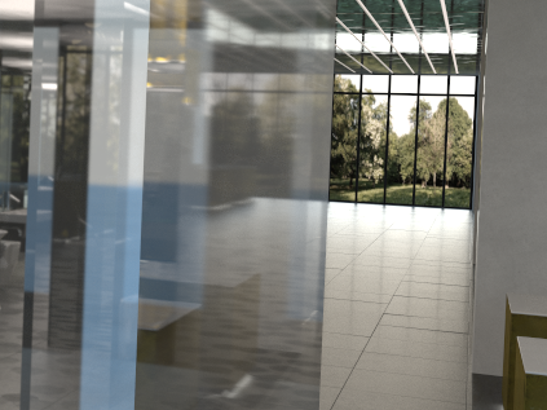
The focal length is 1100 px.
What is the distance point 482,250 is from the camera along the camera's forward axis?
46.3 ft

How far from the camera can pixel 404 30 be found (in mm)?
33208

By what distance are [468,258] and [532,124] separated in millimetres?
15471

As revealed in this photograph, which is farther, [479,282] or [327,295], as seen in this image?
[327,295]

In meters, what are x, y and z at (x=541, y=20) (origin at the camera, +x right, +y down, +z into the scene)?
(2.90, -2.13, 13.91)

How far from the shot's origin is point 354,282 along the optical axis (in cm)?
2243

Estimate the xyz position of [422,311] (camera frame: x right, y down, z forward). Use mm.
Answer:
(2196, 1669, 19146)

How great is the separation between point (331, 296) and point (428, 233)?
17116mm

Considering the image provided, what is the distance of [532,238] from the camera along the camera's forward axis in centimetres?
1404

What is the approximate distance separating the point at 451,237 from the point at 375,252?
286 inches

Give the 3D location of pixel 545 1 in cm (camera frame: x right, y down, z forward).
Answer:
(294, -233, 1389)

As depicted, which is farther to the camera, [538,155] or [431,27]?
[431,27]

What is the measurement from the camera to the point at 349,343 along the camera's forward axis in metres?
15.5

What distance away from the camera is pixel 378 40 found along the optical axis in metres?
36.5

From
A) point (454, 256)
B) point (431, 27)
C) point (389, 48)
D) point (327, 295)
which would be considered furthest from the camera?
point (389, 48)

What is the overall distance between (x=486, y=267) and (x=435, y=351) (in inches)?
71.6

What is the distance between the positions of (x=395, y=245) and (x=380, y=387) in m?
18.9

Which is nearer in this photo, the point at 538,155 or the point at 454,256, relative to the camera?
the point at 538,155

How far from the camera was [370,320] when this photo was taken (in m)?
17.7

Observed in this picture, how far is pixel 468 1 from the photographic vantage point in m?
26.7

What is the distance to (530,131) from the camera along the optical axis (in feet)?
45.9

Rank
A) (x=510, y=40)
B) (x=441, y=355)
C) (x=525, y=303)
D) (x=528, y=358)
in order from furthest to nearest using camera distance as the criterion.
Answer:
(x=441, y=355) → (x=510, y=40) → (x=525, y=303) → (x=528, y=358)

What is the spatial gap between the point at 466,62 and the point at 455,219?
591 cm
